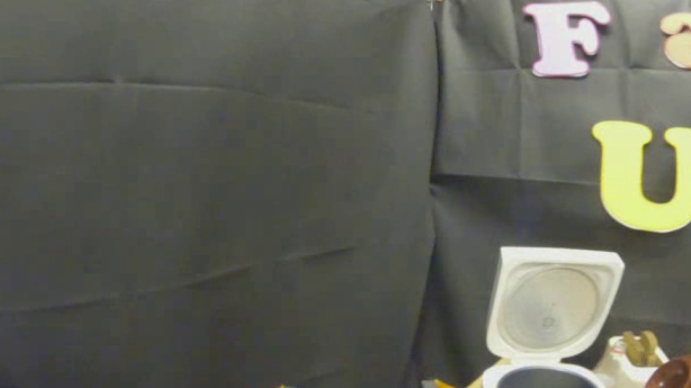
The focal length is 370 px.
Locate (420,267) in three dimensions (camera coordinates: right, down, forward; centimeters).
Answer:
(25.5, 27.9, 117.6)

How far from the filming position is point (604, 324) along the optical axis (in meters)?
0.790

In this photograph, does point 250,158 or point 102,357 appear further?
point 250,158

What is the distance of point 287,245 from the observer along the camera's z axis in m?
0.821

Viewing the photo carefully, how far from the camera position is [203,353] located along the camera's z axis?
65.9 cm

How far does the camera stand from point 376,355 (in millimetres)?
1038

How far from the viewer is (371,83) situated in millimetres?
1009

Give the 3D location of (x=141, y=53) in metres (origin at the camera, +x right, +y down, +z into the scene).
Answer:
(-0.391, -0.323, 0.568)

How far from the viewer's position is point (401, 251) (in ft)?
3.624

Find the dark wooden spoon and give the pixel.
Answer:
(674, 380)

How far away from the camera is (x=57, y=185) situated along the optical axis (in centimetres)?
47.7

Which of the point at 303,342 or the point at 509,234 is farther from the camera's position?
the point at 509,234

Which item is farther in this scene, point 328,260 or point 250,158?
point 328,260

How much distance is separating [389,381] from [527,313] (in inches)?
28.03

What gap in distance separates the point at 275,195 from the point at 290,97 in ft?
0.876

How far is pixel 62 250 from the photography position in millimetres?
479

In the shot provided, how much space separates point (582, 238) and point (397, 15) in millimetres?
1009

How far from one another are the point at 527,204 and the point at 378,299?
1.878 feet
